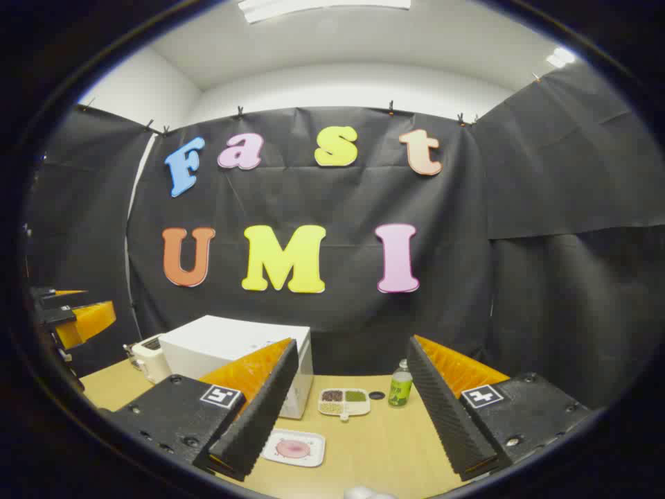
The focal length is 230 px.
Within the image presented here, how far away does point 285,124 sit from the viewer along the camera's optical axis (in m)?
0.903

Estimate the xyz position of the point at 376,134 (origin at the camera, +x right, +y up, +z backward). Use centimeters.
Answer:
(19.3, 60.7, -88.5)

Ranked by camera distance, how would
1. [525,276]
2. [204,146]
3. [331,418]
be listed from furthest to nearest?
[204,146] → [525,276] → [331,418]

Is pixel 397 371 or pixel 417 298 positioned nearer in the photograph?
pixel 397 371

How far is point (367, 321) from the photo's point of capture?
83.0cm

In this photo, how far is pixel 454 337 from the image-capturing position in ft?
2.534

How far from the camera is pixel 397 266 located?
835 mm

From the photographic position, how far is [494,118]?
0.631 meters

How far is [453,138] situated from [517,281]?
2.588ft

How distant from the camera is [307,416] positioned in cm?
47.2

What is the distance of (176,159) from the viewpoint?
34.86 inches

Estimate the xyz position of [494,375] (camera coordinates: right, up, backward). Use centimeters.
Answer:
(8.1, -7.2, -7.1)

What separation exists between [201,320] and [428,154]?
48.38 inches

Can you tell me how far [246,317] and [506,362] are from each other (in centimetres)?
109.2

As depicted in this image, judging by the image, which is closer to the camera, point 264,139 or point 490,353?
point 490,353

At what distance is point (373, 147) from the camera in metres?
0.883

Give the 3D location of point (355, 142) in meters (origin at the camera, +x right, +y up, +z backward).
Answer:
(0.097, 0.549, -0.893)

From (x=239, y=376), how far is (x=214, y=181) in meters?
1.015

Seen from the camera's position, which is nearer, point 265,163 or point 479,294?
point 479,294

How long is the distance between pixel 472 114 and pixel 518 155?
55.6cm

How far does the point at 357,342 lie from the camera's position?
827 mm

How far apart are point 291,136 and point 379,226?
626mm

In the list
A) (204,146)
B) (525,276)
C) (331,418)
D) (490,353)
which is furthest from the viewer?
(204,146)
